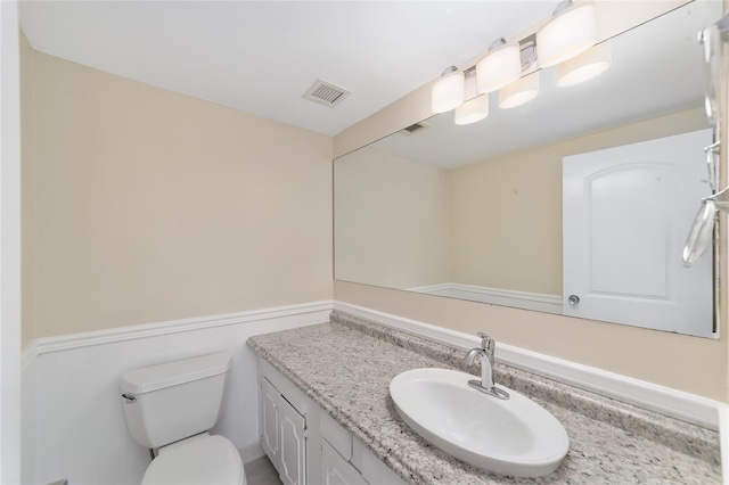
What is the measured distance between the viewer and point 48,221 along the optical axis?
1.20 metres

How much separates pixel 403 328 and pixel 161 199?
1491 millimetres

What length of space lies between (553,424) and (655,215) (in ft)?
2.30

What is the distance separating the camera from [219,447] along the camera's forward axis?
4.14 ft

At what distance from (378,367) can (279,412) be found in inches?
24.2

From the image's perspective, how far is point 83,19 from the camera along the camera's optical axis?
1027mm

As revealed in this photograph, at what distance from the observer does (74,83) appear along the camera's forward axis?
125 centimetres

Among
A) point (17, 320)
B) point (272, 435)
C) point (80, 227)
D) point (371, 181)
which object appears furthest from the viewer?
point (371, 181)

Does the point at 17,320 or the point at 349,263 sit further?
the point at 349,263

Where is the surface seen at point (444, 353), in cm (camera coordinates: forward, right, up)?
(129, 38, -53)

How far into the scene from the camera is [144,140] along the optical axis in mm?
1409

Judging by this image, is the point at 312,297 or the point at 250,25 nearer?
the point at 250,25

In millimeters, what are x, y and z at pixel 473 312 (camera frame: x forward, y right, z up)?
(1253, 499, -321)

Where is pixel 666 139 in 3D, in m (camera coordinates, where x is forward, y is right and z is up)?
(0.83, 0.91, 0.31)

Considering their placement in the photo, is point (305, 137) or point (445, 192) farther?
point (305, 137)

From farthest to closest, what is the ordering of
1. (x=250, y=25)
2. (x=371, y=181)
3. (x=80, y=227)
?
1. (x=371, y=181)
2. (x=80, y=227)
3. (x=250, y=25)

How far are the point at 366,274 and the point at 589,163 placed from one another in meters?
1.32

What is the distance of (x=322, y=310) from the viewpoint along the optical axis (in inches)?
80.0

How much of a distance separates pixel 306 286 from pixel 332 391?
98 centimetres

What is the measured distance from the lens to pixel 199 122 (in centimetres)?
156

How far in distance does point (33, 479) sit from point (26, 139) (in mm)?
1419

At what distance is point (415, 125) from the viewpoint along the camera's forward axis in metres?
1.55

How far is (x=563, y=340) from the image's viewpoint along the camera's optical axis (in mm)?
988
